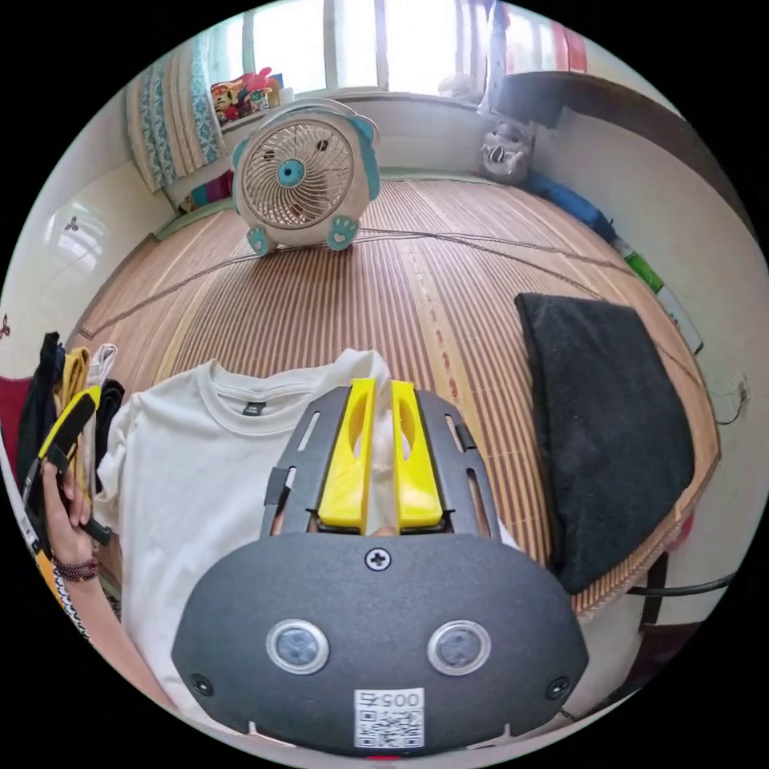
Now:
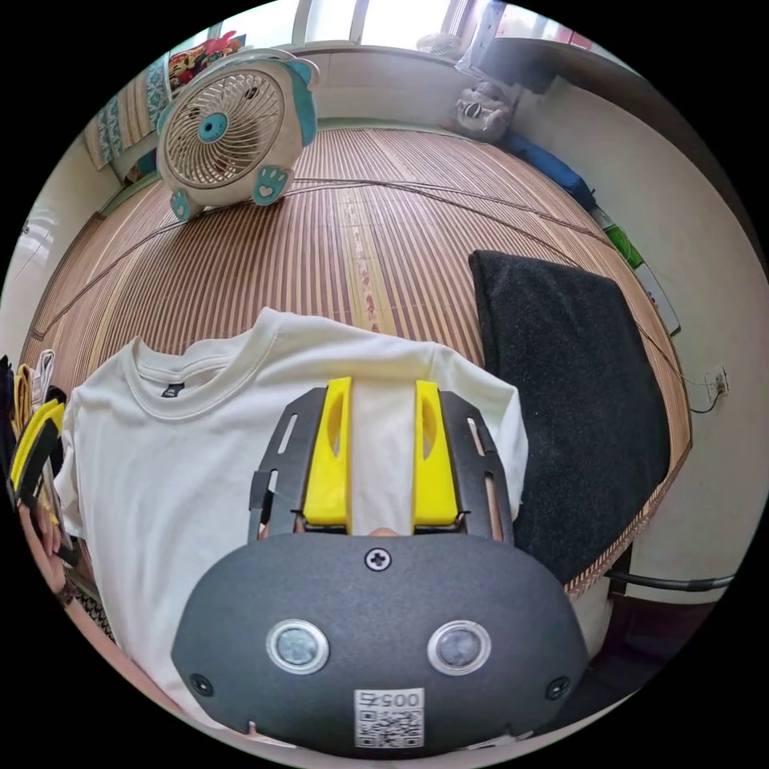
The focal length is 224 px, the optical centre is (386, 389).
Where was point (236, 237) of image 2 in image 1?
[314, 276]
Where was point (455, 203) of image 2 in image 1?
[495, 251]
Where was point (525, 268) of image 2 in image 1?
[558, 305]
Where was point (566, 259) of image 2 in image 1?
[592, 294]
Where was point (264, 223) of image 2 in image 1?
[339, 266]
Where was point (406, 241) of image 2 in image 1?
[461, 286]
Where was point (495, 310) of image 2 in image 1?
[538, 339]
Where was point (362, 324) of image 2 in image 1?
[434, 353]
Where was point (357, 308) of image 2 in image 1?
[430, 340]
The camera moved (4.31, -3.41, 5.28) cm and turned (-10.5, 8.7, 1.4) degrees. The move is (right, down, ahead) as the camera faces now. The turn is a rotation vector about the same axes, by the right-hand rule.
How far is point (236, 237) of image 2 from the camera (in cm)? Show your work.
In image 1: (314, 276)
Lens distortion: too large to triangulate
Depth by eye ~ 25.3 cm
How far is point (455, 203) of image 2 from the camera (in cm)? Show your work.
In image 1: (495, 251)
Lens distortion: too large to triangulate
Depth by eye ~ 32.5 cm
